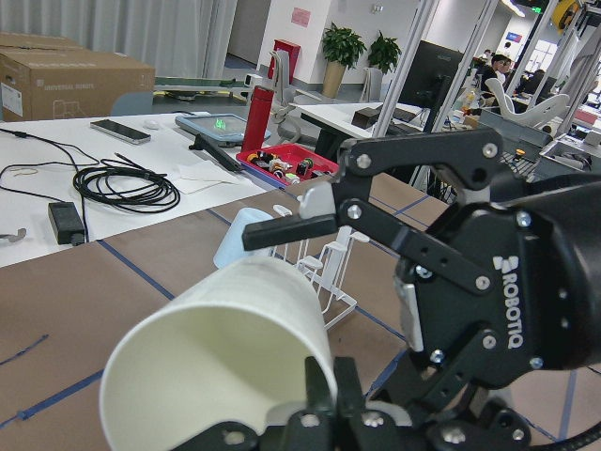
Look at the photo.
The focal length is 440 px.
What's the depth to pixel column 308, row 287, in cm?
roughly 19.9 cm
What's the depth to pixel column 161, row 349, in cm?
roughly 16.7 cm
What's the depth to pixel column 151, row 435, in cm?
roughly 15.0 cm
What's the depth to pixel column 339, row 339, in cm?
roughly 66.2 cm
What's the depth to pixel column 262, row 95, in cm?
roughly 130.8 cm
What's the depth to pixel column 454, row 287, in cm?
roughly 18.2 cm
